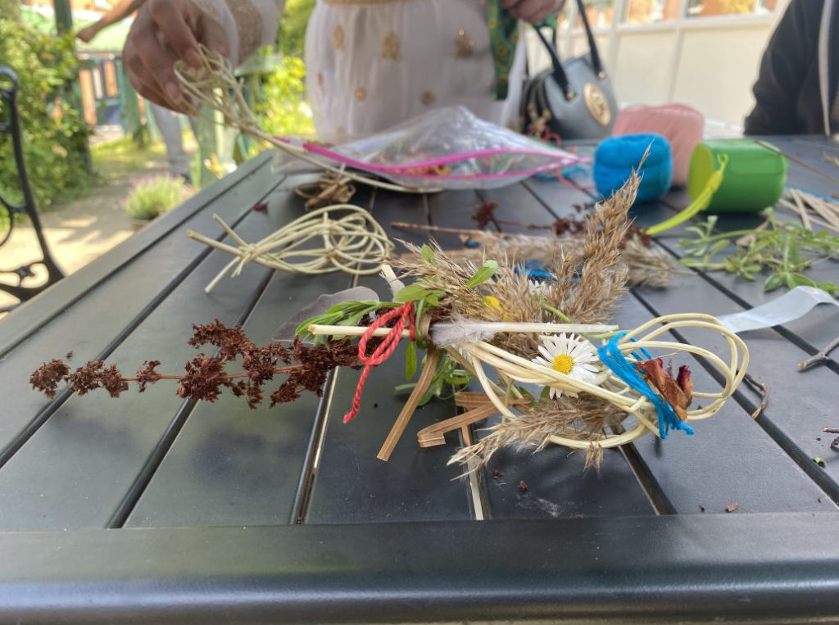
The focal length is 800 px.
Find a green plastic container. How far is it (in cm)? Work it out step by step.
Location: (739, 175)
Edges: (690, 169), (785, 182)
Apparent size = √((785 − 690)² + (182 − 169)²) = 96 px
Real size ≈ 10.0 cm
Distance = focal length × real size ÷ apparent size = 800 × 10.0 ÷ 96 = 83.3 cm
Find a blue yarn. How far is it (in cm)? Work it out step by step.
Location: (640, 386)
Edges: (604, 345), (688, 434)
Apparent size = √((688 − 604)² + (434 − 345)²) = 122 px
Real size ≈ 5.3 cm
Distance = focal length × real size ÷ apparent size = 800 × 5.3 ÷ 122 = 34.8 cm
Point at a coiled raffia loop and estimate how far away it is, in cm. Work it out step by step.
Location: (609, 379)
Edges: (481, 384), (747, 364)
Apparent size = √((747 − 481)² + (384 − 364)²) = 267 px
Real size ≈ 12.1 cm
Distance = focal length × real size ÷ apparent size = 800 × 12.1 ÷ 267 = 36.3 cm
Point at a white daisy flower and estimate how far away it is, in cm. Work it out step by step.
Location: (568, 358)
Edges: (542, 342), (594, 374)
Apparent size = √((594 − 542)² + (374 − 342)²) = 61 px
Real size ≈ 2.7 cm
Distance = focal length × real size ÷ apparent size = 800 × 2.7 ÷ 61 = 35.4 cm
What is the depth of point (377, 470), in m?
0.40
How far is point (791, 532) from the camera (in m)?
0.35
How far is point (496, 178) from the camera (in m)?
1.00
